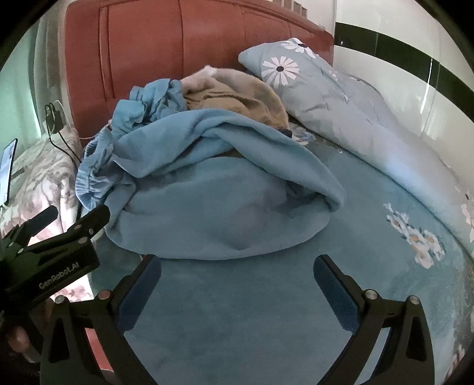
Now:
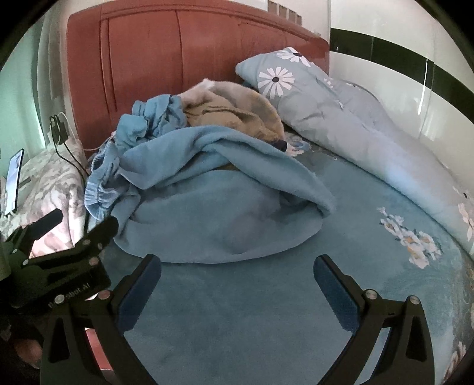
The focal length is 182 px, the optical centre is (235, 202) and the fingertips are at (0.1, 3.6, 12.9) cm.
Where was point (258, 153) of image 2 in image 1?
[265, 139]
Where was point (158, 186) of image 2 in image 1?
[154, 174]
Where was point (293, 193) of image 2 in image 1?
[301, 184]
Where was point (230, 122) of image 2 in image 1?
[233, 107]
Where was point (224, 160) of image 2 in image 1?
[227, 146]
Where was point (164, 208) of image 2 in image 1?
[161, 198]
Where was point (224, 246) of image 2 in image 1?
[224, 241]
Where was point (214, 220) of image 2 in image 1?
[214, 212]
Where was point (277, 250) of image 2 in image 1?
[282, 247]
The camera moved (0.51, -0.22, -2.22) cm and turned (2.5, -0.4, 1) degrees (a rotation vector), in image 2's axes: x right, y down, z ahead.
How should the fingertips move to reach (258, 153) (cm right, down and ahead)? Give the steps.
Match in image 1: (265, 139)
Lens distortion: small
Corrected for the turn = (265, 139) rotated by (-2.5, 0.4, -1) degrees = (265, 147)
Shift in x = 265 - 258 = 7 px, too small to triangulate
Depth ≈ 23.5 cm
Right of the camera ≈ 3.1 cm
Down from the camera ≈ -6.5 cm
Offset = (right, down, depth) - fingertips = (3.1, -6.5, 23.5) - (0.1, 3.6, 12.9) = (3.0, -10.1, 10.6) cm
Between the fingers? no
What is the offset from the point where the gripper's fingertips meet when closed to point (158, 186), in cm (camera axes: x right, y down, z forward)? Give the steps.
Match in image 1: (154, 174)
Lens distortion: small
Corrected for the turn = (154, 174) rotated by (-2.5, 0.4, -1) degrees = (156, 184)
Shift in x = 156 - 158 = -2 px, too small to triangulate
Depth ≈ 29.1 cm
Right of the camera ≈ -13.2 cm
Down from the camera ≈ -2.7 cm
Offset = (right, down, depth) - fingertips = (-13.2, -2.7, 29.1) - (0.1, 3.6, 12.9) = (-13.3, -6.3, 16.2) cm
Between the fingers? no
